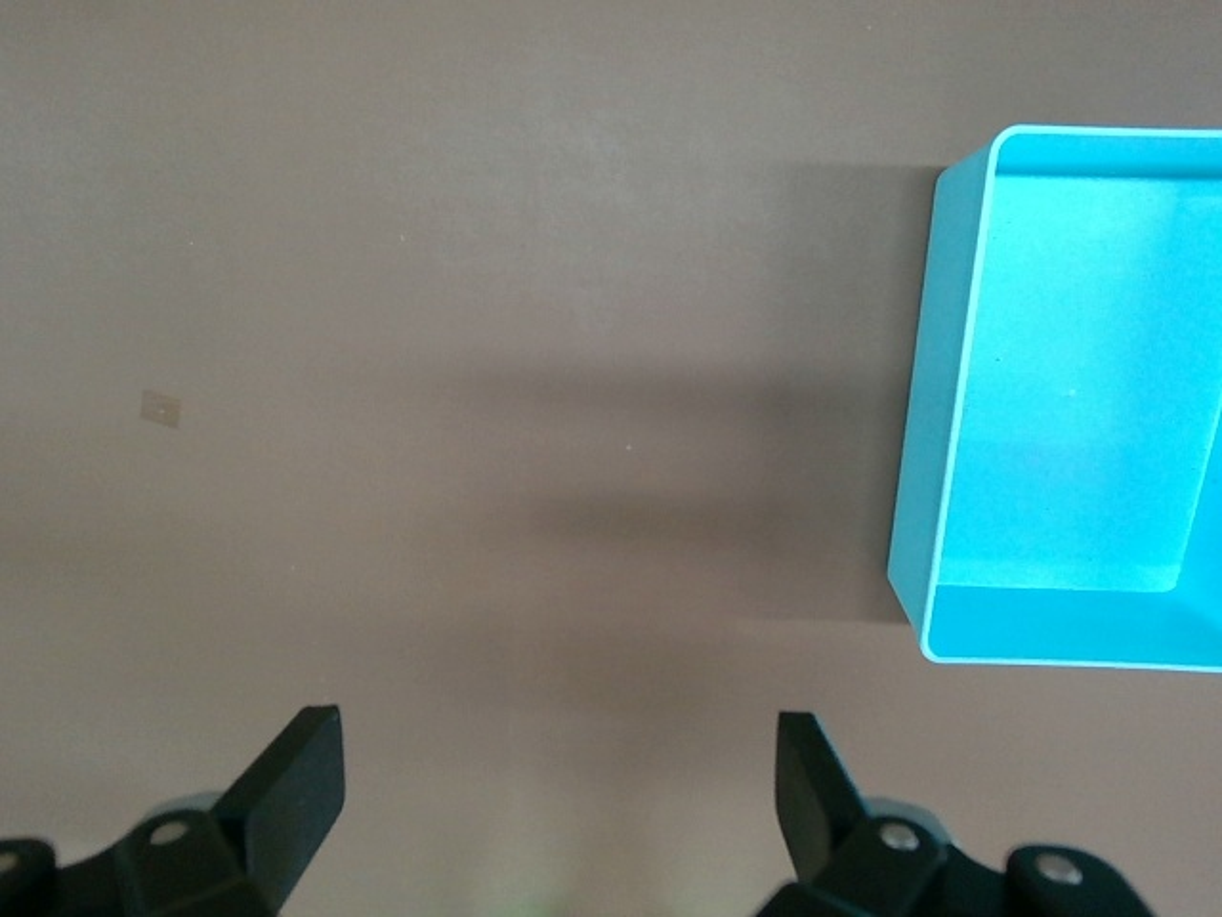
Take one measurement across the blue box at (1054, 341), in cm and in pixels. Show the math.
Real size ≈ 32.2 cm
Endpoints: (1054, 127), (1054, 663)
Size in pixels = 663 − 127 = 536 px
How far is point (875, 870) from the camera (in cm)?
9.8
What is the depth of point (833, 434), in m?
0.540
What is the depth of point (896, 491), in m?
0.548
